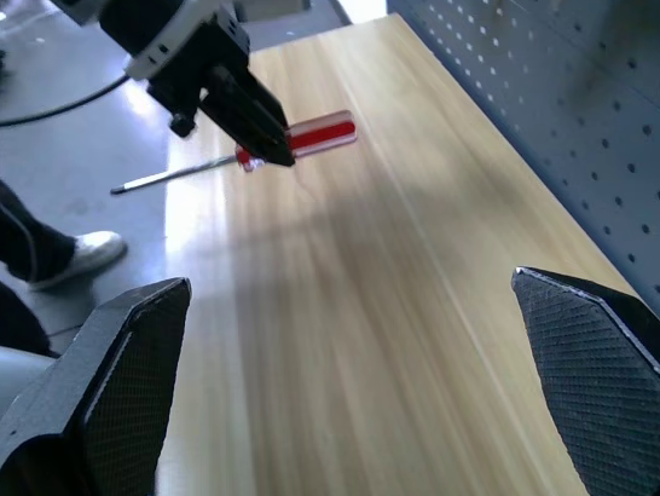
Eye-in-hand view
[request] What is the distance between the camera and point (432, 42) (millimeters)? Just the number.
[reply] 531
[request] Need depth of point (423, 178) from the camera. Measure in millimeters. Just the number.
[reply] 368
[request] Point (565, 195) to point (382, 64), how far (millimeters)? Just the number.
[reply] 236
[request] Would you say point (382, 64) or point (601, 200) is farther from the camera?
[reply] point (382, 64)
